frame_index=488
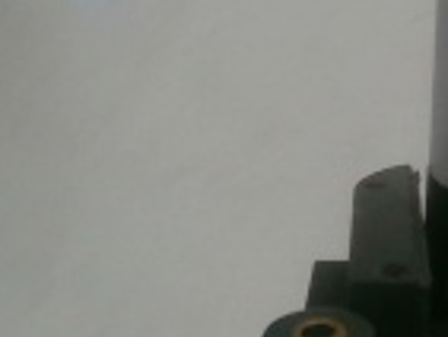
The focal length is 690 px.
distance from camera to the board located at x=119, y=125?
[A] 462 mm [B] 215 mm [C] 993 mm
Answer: B
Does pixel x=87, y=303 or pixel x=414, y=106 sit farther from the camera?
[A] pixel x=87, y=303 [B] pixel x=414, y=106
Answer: A
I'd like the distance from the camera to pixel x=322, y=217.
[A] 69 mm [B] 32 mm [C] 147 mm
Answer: C
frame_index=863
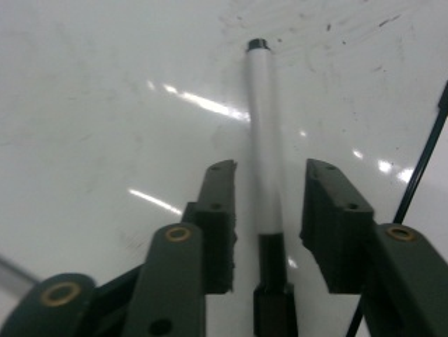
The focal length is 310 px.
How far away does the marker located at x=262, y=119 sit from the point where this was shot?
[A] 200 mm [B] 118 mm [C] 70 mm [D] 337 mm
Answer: B
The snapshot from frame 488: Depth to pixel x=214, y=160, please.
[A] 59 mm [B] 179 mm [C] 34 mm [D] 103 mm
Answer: B
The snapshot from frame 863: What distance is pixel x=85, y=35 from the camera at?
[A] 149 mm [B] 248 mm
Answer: A
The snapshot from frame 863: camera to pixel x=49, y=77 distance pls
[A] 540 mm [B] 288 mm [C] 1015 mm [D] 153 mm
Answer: D
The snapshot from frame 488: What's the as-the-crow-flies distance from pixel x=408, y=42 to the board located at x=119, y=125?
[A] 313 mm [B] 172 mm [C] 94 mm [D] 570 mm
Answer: C
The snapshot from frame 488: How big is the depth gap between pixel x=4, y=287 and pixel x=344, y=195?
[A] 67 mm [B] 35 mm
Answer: A
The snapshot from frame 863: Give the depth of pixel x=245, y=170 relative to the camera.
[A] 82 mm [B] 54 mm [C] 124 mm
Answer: C
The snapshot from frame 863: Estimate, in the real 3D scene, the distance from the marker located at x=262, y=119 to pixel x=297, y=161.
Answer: 21 mm
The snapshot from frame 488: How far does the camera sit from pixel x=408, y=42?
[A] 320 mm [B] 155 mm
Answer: B
